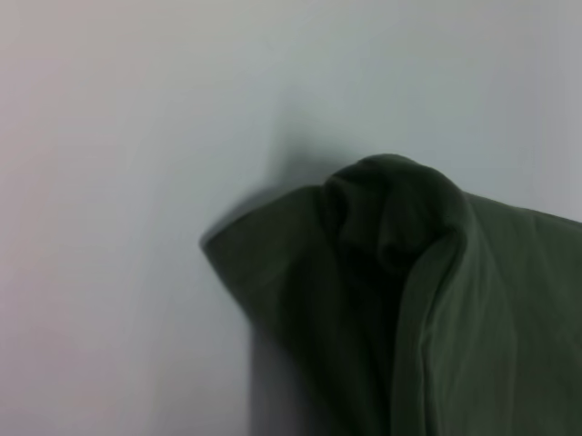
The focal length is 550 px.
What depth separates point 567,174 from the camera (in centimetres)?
41.8

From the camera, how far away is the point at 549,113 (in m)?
0.401

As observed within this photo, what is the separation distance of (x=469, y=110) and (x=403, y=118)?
2.75 inches

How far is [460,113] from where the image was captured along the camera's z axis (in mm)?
297

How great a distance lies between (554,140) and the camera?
1.324 ft

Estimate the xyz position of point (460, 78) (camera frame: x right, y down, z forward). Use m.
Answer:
(0.094, -0.077, 0.300)

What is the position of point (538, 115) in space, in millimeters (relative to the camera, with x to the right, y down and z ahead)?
(174, -73, 383)

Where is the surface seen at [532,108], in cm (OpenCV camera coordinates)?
(16.6, -7.6, 37.5)

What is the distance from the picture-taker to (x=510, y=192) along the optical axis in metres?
0.334

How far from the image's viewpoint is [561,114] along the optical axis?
42.2cm

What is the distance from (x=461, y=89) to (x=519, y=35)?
108mm

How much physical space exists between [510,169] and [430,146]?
9.3 cm

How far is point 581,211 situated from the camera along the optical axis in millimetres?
433

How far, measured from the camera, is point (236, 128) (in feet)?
0.579

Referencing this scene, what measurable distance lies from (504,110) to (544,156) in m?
0.066

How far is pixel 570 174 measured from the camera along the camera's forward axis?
0.424 metres

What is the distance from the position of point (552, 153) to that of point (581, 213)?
0.223 feet
